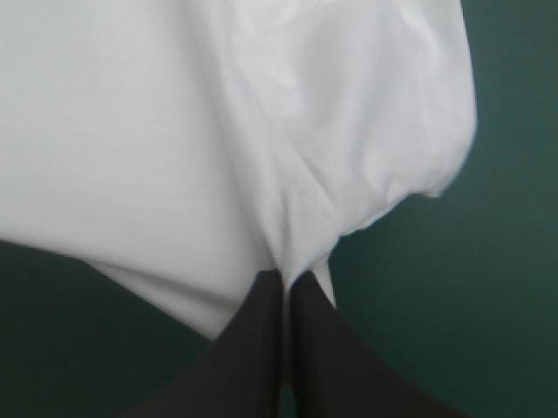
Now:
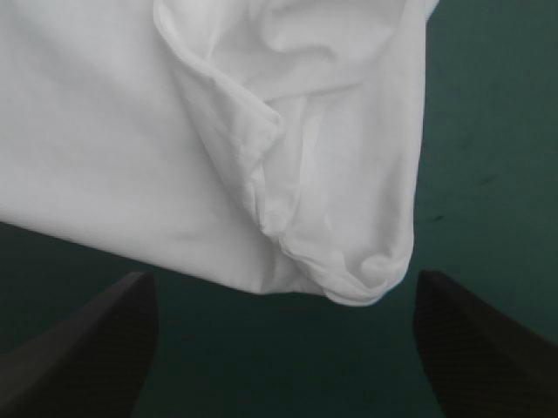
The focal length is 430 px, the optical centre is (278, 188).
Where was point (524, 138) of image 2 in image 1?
out of view
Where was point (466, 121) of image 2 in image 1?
out of view
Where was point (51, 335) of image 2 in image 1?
on the gripper
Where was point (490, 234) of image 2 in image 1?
out of view
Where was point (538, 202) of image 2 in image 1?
out of view
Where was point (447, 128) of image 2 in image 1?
out of view
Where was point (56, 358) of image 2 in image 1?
on the gripper
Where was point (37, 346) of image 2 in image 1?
on the gripper
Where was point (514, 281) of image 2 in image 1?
out of view
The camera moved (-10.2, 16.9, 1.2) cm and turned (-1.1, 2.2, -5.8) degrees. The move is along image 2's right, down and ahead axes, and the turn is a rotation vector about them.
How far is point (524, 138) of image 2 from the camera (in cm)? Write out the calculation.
Match in image 1: out of view, so can't triangulate
Estimated depth ≈ 22.7 cm
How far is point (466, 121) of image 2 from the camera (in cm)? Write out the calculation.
Match in image 1: out of view, so can't triangulate
Estimated depth ≈ 22.7 cm
